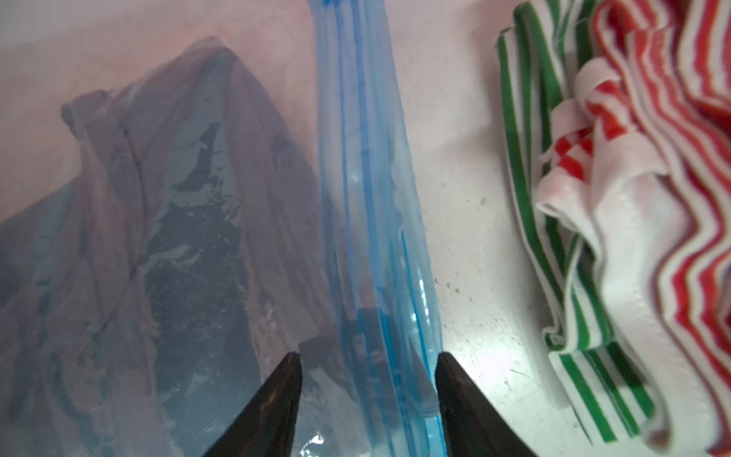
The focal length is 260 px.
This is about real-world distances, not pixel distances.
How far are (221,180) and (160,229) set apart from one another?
0.120 ft

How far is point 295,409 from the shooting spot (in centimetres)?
9.0

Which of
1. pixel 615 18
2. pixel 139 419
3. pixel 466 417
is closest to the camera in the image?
pixel 466 417

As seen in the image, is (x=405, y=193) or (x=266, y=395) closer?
(x=266, y=395)

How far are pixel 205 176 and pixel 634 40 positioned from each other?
178 mm

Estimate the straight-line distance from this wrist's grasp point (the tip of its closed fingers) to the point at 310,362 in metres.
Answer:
0.04

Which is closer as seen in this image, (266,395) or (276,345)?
(266,395)

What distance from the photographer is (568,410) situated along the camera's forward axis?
0.12 m

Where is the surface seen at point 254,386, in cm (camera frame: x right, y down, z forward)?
(-5.3, 7.2, 12.1)

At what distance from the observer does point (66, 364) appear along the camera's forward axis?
12.1 cm

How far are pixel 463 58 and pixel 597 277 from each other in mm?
107

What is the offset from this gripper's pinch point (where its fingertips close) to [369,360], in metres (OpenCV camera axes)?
(0.002, 0.010, 0.026)

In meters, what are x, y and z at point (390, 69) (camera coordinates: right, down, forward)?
(0.012, -0.072, 0.126)

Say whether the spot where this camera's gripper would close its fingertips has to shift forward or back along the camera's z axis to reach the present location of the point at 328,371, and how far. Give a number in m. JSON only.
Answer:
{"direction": "forward", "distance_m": 0.027}

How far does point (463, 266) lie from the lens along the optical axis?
12.6 centimetres

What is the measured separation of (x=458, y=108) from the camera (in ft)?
0.41

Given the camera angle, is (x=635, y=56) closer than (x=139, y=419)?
Yes

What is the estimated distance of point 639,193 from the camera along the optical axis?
77mm

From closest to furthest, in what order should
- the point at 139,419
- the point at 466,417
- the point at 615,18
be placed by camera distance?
the point at 466,417
the point at 615,18
the point at 139,419

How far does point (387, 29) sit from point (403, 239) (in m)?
0.10

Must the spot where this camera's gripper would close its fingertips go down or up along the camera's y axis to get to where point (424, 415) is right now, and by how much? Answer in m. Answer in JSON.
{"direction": "down", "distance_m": 0.034}

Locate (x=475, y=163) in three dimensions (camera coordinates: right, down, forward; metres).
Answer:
(0.054, -0.028, 0.126)

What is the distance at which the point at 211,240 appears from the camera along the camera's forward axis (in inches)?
4.91

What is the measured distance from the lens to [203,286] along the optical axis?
0.406ft

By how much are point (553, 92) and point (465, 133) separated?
3.6cm

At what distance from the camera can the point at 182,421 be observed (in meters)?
0.12

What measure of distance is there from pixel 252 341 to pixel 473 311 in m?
0.11
